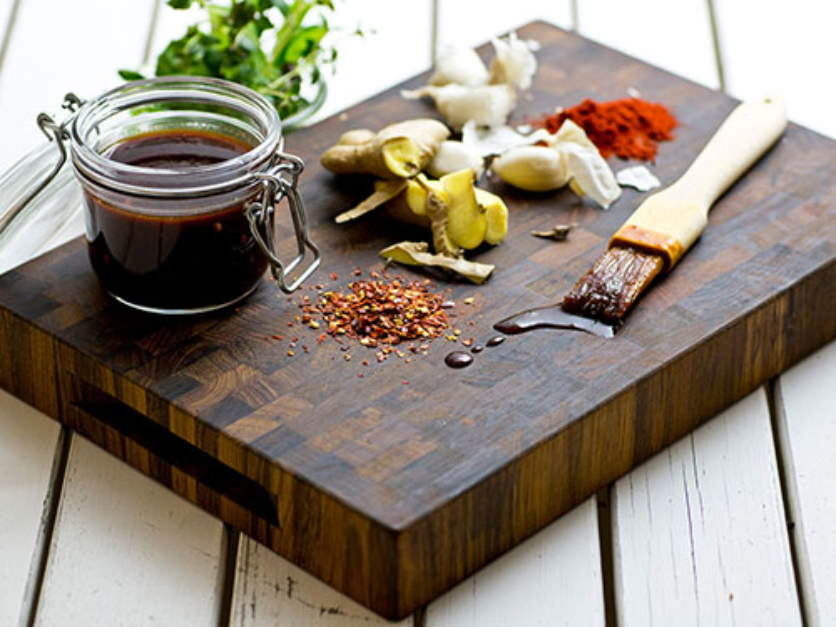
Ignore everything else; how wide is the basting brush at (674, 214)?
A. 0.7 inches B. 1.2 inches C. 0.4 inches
B. 1.2 inches

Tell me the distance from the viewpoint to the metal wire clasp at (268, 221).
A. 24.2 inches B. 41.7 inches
B. 41.7 inches

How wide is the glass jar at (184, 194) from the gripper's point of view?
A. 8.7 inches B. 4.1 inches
B. 4.1 inches

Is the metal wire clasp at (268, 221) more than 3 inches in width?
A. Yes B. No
B. No

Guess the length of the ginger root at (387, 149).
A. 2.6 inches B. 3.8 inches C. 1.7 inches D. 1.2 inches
A. 2.6 inches

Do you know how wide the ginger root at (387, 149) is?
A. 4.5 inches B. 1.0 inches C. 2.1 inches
B. 1.0 inches

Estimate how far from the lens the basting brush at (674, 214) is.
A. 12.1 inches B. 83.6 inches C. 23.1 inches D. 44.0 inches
D. 44.0 inches

